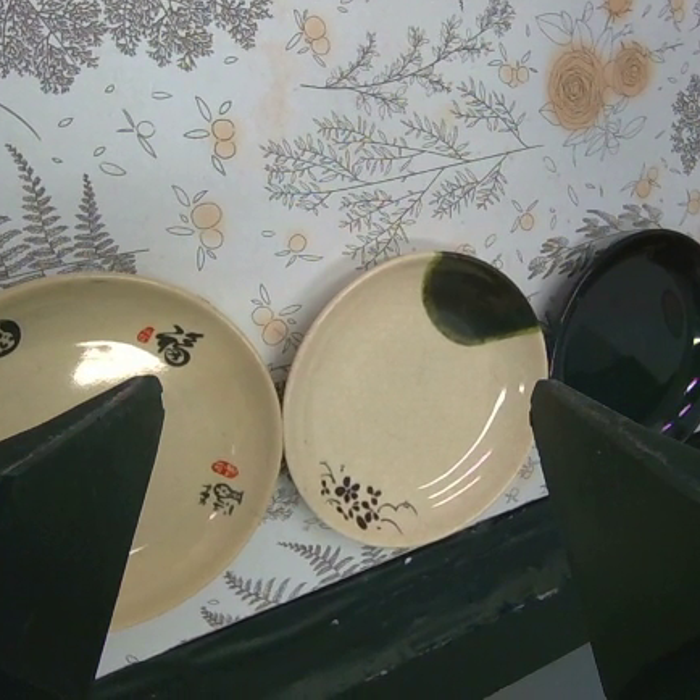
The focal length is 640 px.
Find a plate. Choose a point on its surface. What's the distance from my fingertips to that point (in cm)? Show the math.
Where the fingertips would meet: pixel (346, 395), depth: about 14.9 cm
Plate: pixel (420, 365), depth: about 32.4 cm
Forward = object depth - fingertip depth = 32.4 - 14.9 = 17.5 cm
Right of the fingertips: about 3.6 cm
Down from the fingertips: about 0.6 cm
Distance = sqrt(forward^2 + right^2 + down^2) = sqrt(17.5^2 + 3.6^2 + 0.6^2) = 17.9 cm
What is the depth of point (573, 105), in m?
0.341
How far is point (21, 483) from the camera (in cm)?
8.8
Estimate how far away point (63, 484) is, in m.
0.100
